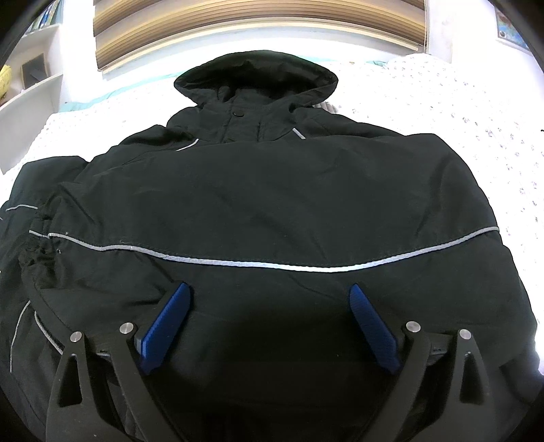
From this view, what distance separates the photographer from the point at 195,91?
11.44 inches

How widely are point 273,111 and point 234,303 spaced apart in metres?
0.232

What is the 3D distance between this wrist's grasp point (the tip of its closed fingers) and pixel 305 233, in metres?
0.038

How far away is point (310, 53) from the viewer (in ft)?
1.787

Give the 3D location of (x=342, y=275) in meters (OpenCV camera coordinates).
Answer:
(0.044, 0.030, 0.120)

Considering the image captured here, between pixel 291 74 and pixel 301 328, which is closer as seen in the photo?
pixel 301 328

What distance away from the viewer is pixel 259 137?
0.715ft

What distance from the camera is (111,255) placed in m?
0.134

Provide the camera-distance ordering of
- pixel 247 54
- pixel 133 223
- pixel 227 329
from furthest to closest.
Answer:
pixel 247 54
pixel 133 223
pixel 227 329

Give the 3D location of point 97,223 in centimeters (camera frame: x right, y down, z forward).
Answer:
(-15.9, -0.2, 14.2)

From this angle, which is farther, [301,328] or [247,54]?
[247,54]

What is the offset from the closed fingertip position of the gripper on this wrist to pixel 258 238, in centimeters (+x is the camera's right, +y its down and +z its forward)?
(-0.9, -2.9, 0.2)

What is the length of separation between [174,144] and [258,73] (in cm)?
20.6

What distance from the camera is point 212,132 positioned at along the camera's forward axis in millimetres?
229

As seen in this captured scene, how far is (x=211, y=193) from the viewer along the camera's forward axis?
0.143 metres

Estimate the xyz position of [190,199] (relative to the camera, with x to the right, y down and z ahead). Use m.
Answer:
(-0.059, -0.020, 0.144)

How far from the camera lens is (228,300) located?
0.114m

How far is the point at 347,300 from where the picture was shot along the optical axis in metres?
0.111

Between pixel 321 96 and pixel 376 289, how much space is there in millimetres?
296

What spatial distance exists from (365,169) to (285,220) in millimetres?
78

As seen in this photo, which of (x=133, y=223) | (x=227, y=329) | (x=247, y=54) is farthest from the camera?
(x=247, y=54)

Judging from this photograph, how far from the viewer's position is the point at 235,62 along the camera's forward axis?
0.275m

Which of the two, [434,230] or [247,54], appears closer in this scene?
[434,230]

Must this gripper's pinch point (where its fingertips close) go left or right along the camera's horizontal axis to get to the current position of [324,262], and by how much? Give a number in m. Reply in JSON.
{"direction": "right", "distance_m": 0.032}

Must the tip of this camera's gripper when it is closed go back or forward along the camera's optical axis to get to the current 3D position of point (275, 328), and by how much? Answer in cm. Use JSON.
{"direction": "back", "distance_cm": 2.5}

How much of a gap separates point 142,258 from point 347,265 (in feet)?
0.471

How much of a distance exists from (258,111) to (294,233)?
0.193m
